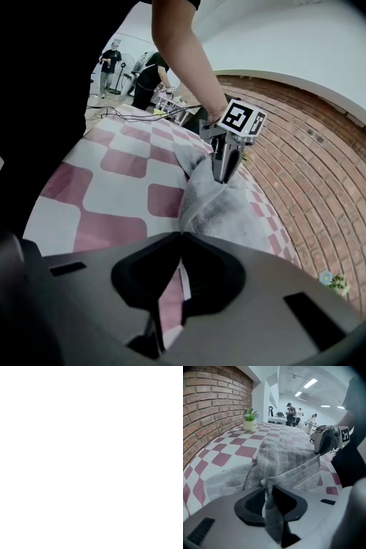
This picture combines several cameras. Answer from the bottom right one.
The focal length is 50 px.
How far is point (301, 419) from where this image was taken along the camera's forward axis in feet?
10.162

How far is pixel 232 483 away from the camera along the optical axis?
0.353 ft

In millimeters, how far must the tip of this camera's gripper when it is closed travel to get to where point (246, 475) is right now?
70

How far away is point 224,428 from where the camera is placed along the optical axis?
0.325 meters

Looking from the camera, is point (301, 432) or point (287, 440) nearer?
point (287, 440)

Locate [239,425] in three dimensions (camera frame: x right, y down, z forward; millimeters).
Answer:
(-408, -395, 511)

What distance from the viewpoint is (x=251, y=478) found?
0.388ft

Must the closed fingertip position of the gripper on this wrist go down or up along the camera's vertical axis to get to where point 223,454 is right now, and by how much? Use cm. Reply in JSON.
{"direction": "up", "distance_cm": 6.8}

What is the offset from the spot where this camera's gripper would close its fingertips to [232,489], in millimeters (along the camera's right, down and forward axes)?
(-101, 26, -9)

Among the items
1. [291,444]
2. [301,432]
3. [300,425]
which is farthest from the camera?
[300,425]

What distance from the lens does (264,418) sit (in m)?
0.858

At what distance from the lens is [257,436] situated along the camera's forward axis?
1.028 ft

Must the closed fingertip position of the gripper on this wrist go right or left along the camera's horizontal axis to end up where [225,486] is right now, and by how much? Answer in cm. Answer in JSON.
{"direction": "left", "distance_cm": 12.3}

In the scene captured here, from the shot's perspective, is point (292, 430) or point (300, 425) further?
point (300, 425)

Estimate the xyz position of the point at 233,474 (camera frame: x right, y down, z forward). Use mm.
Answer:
(-109, 48, 119)

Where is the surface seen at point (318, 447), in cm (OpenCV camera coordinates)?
(16.4, -3.8, 17.4)

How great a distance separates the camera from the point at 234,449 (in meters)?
0.203

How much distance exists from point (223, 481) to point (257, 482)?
0.337 feet

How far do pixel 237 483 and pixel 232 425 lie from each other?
0.601 meters

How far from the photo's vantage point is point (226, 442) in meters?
0.238

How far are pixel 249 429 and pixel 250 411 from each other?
14.5 cm

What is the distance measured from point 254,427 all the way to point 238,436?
0.559 feet

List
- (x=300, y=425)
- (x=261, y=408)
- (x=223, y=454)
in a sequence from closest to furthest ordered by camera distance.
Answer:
1. (x=223, y=454)
2. (x=261, y=408)
3. (x=300, y=425)

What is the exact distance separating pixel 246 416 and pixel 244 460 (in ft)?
1.140

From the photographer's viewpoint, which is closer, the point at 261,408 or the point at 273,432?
the point at 273,432

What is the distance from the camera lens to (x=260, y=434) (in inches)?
13.40

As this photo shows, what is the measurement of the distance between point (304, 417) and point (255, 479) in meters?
4.559
